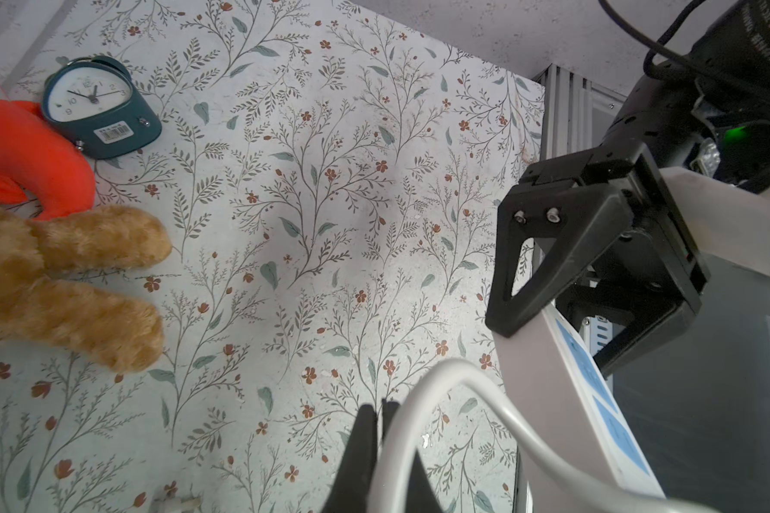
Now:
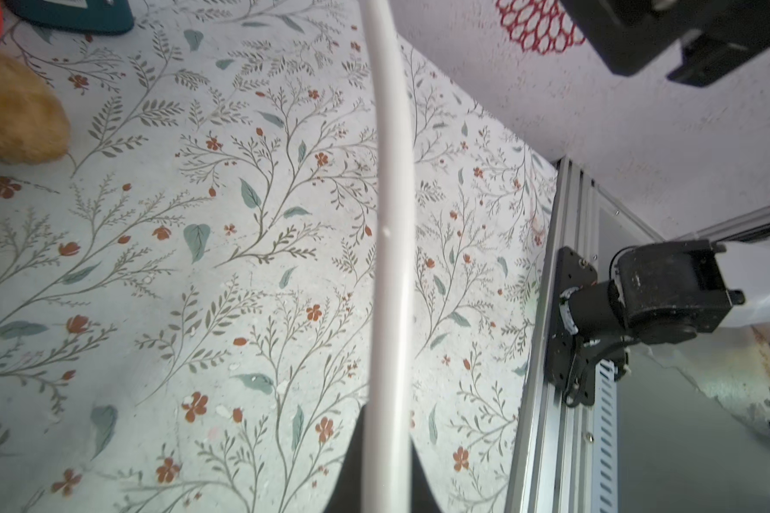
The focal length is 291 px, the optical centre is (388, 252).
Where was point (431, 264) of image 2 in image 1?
[437, 228]
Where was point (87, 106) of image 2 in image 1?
[165, 207]
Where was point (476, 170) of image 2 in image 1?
[462, 124]
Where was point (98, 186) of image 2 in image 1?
[199, 261]
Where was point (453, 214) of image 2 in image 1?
[448, 177]
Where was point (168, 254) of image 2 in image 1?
[257, 290]
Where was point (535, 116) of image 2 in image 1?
[512, 35]
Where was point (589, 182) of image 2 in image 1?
[580, 82]
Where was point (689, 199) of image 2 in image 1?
hidden
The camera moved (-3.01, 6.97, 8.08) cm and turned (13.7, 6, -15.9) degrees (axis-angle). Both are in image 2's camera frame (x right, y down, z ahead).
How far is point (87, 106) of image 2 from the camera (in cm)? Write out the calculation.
Match in image 1: (165, 207)
Lens distortion: small, but non-square pixels can throw off triangulation
Depth by eye ≈ 24.8 cm
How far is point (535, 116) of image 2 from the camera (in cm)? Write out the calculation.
Match in image 1: (512, 35)
Lens distortion: small, but non-square pixels can throw off triangulation
Depth by eye ≈ 53.6 cm
